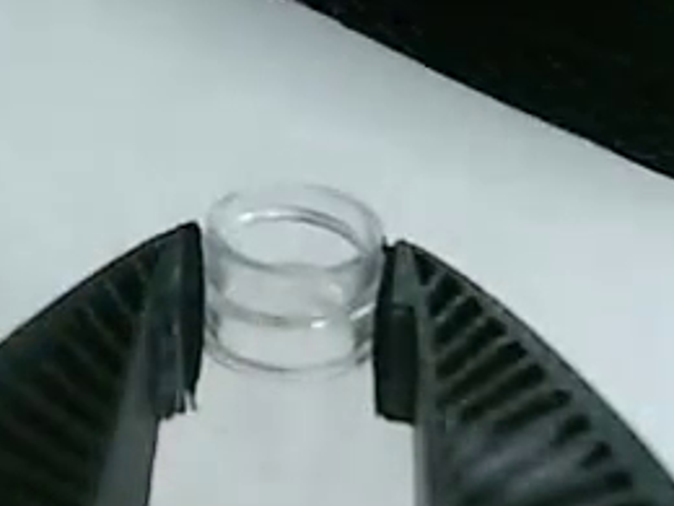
I need to know: is the spot at pixel (86, 481) nearer the camera than the spot at pixel (232, 432) is?
yes
between the spot at pixel (338, 504) and the spot at pixel (128, 50) which is further from camera
the spot at pixel (128, 50)
The spot at pixel (141, 94) and the spot at pixel (506, 426): which of them is farther from the lens?
the spot at pixel (141, 94)
What is the distance between the spot at pixel (232, 432) and the spot at pixel (397, 224), measured point to point? Measure in centimeters.
10.8 cm
